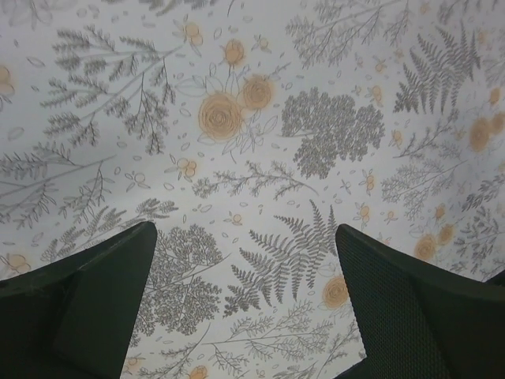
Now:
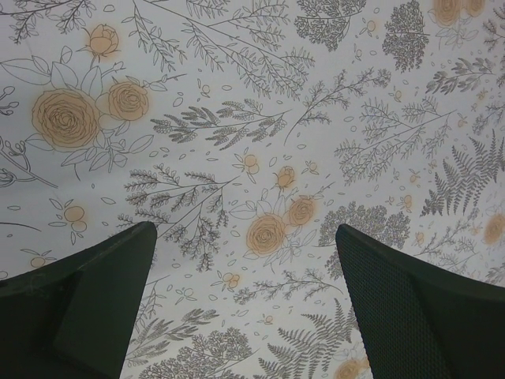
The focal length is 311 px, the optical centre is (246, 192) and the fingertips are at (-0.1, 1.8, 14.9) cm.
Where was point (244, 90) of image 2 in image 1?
out of view
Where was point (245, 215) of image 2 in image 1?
[194, 92]
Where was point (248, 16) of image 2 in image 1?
out of view
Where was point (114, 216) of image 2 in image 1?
[44, 80]
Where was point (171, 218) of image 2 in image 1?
[110, 88]
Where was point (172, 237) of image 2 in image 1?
[114, 110]
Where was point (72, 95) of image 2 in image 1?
out of view
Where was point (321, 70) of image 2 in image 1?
out of view
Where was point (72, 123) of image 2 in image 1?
out of view
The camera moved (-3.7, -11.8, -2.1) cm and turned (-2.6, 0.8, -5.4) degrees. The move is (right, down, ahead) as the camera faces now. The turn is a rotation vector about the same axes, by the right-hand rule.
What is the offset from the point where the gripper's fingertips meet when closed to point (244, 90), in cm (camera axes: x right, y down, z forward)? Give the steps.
Same point in image 1: out of view, so can't triangulate
Estimated depth ~ 24.3 cm
Right of the camera = (x - centre x) * depth / focal length = (244 - 246) * 24.3 / 311 = -0.2 cm
Down from the camera = (y - centre y) * depth / focal length = (90 - 192) * 24.3 / 311 = -8.0 cm
Offset = (right, down, depth) - fingertips = (-0.2, -8.0, 24.3) - (-0.1, 1.8, 14.9) = (-0.1, -9.8, 9.4) cm
If I closed now, would that point be between the fingertips? no
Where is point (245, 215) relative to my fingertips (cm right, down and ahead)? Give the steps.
Same point in image 1: (194, 92)
Lens distortion: small
With the camera's turn undone = (194, 92) rotated by (2.6, -0.8, 5.4) degrees = (199, 71)
Disparity in y = 71 - 215 = -144 px
Pixels from centre = 71 - 192 = -121 px
Depth = (focal length * move down - pixels from centre * move ahead) / disparity = (311 * (-11.8) - (-121) * (-2.1)) / (-144) = (-3669.8 - 254.1) / (-144) = -3923.9 / (-144) = 27.2 cm
Right of the camera = (x - centre x) * depth / focal length = (245 - 246) * 27.2 / 311 = -0.1 cm
Down from the camera = (y - centre y) * depth / focal length = (215 - 192) * 27.2 / 311 = 2.0 cm
Offset = (right, down, depth) - fingertips = (-0.1, 2.0, 27.2) - (-0.1, 1.8, 14.9) = (0.0, 0.2, 12.3) cm
If I closed now, would that point be between the fingertips? no
